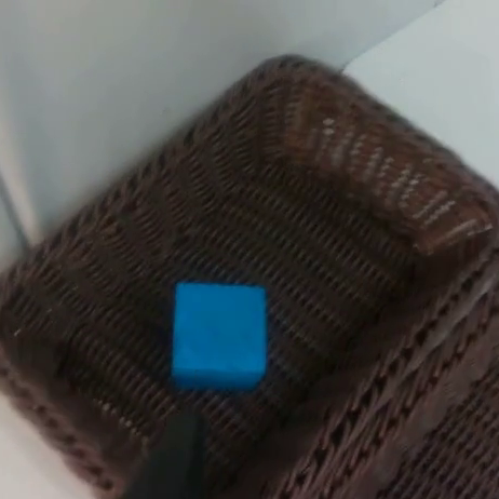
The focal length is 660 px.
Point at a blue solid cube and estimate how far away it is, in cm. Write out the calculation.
Location: (218, 340)
Endpoints: (218, 389), (221, 285)
Size in pixels = sqrt((221 - 218)^2 + (389 - 285)^2) = 104 px
Physical size: about 6.0 cm
Distance = focal length * physical size / size in pixels = 660 * 6.0 / 104 = 38.1 cm
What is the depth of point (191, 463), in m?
0.090
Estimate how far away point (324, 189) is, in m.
0.457
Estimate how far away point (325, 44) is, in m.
0.477
